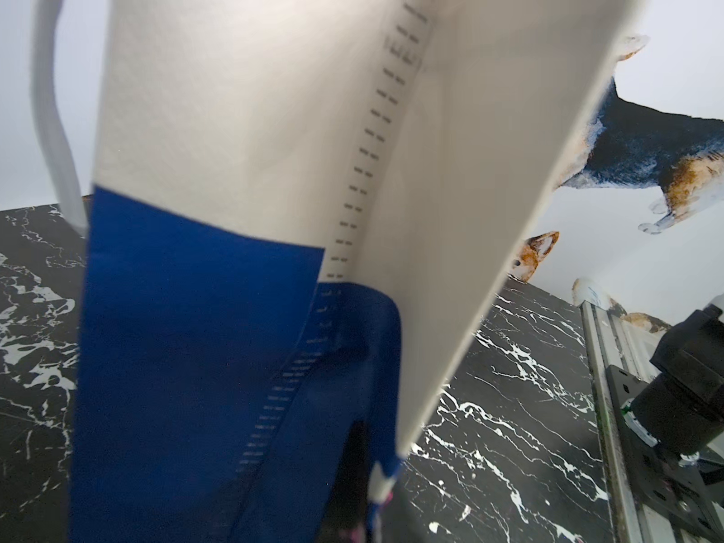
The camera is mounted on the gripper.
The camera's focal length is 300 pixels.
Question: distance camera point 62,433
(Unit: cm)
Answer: Approx. 21.0 centimetres

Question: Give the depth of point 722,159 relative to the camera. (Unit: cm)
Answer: Approx. 44.4 centimetres

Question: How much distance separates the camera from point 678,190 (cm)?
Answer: Approx. 47.9 centimetres

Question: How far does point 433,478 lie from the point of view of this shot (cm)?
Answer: Approx. 24.9 centimetres

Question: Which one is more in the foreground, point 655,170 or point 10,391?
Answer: Point 10,391

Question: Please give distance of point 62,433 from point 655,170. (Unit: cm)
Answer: Approx. 78.6 centimetres

